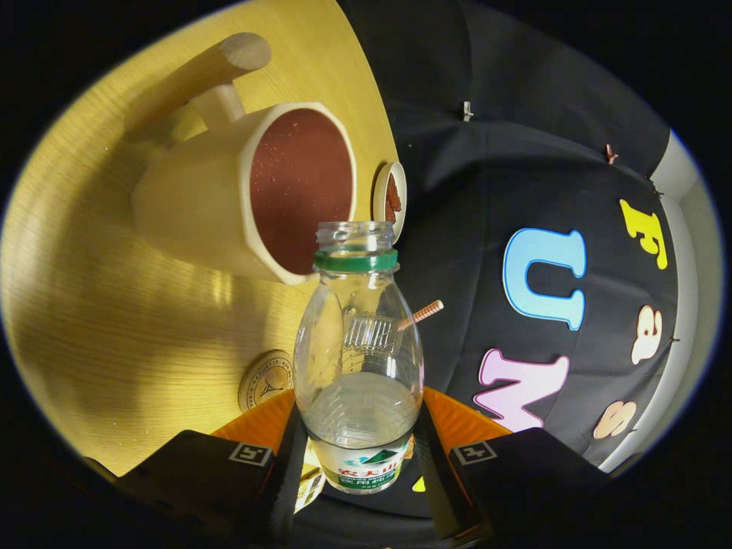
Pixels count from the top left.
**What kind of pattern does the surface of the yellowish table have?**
A wood grain pattern

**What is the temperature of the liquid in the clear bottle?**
Can't tell from the photo

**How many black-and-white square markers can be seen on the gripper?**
There are two square markers on the gripper.

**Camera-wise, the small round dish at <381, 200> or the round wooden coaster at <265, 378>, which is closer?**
I'd say the round wooden coaster.

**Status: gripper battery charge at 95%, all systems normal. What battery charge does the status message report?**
95%

